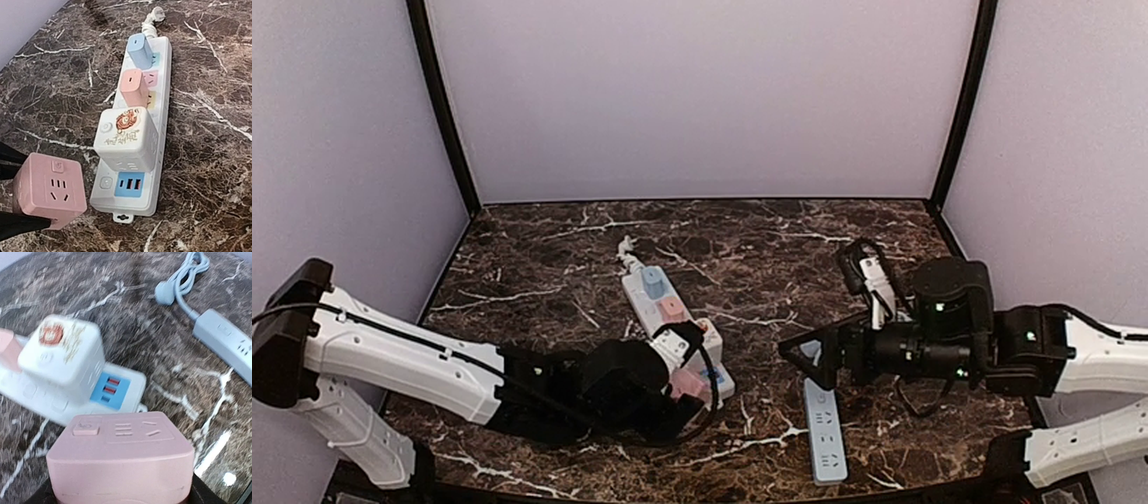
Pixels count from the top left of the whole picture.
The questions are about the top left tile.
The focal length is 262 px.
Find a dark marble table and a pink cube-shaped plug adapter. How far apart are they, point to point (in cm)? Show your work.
Dark marble table: at (250, 58), depth ≈ 34.5 cm
Pink cube-shaped plug adapter: at (49, 190), depth ≈ 24.1 cm
Difference in the image plane ≈ 34.1 cm
Depth difference = 34.5 − 24.1 = 10.4 cm
Straight-line distance = √(difference in the image plane² + depth difference²) = √(34.1² + 10.4²) = 35.7 cm
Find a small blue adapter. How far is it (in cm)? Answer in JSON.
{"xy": [140, 50], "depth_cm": 36.1}
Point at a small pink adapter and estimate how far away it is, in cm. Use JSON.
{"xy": [131, 87], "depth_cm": 32.4}
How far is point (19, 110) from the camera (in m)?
0.549
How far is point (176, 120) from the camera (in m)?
0.356
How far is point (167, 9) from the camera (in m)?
0.505
